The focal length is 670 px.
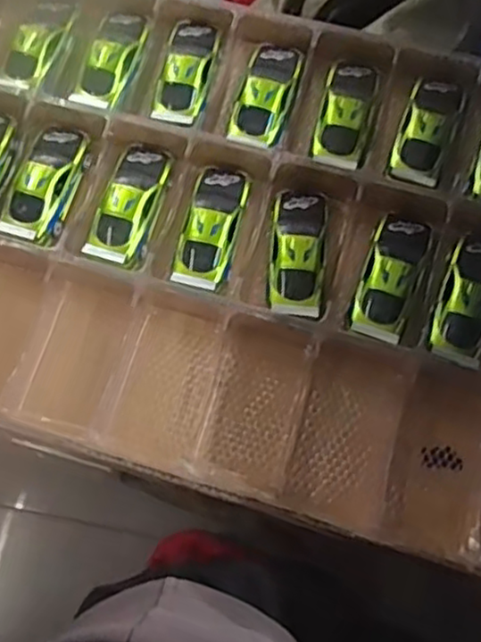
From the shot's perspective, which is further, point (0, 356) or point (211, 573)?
point (0, 356)

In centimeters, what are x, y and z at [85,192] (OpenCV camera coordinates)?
(-14.8, -12.3, 63.1)

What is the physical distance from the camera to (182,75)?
25.62 inches

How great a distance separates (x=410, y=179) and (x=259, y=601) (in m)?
0.381

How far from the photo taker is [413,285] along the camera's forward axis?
1.916 ft

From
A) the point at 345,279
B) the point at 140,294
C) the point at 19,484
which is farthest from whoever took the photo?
the point at 19,484

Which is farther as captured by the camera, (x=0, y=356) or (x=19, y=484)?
(x=19, y=484)

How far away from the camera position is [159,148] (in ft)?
2.084

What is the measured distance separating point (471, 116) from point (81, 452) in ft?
1.584

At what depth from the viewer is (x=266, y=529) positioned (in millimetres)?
835

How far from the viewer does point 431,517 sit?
564mm

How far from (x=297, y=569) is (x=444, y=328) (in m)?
0.250

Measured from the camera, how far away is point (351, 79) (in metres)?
0.658

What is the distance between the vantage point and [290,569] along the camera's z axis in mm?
459

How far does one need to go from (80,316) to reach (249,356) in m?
0.160

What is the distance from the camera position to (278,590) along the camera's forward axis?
457mm

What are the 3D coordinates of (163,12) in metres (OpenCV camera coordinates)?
(-0.077, -0.308, 0.666)

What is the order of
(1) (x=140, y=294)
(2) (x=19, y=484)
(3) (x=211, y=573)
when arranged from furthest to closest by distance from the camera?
(2) (x=19, y=484) → (1) (x=140, y=294) → (3) (x=211, y=573)

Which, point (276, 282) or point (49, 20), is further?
point (49, 20)

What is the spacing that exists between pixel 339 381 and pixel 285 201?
0.172 m

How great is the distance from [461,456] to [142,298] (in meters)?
0.307

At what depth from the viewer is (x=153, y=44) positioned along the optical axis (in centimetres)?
67.4

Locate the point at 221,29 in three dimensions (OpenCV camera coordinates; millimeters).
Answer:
(-19, -295, 679)
